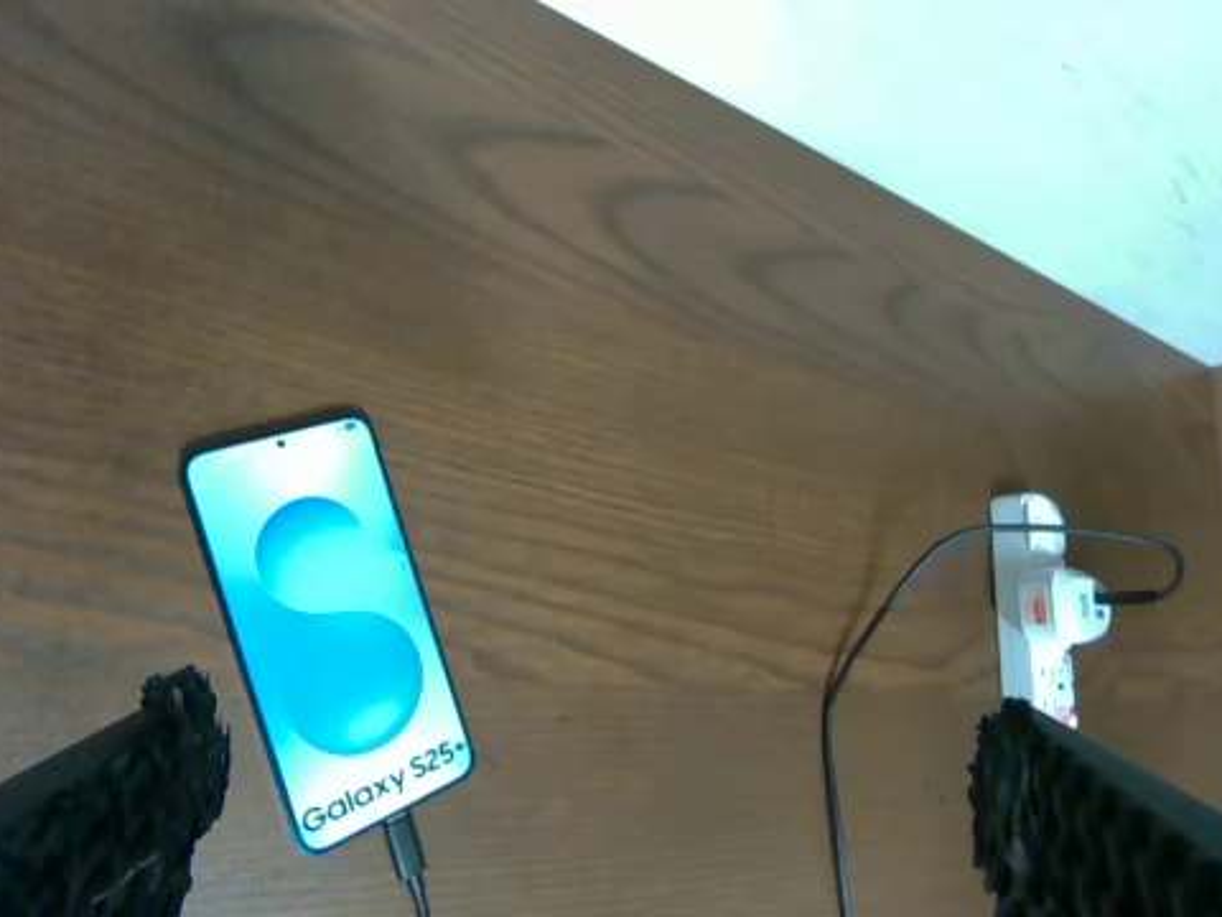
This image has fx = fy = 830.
What would the phone at pixel (306,551) measure tip to tip? Report lengths in cm. Leave out the unit. 15.8
how far away is the white adapter at pixel (1055,615) from the phone at pixel (306,551)
Report lengths in cm. Leave out the unit. 46.9
Jaw opening for the phone at pixel (306,551)? Report lengths in cm. Leave out the unit. 7.3
Report the depth value at the phone at pixel (306,551). Report lengths in cm. Leave out the unit. 31.9
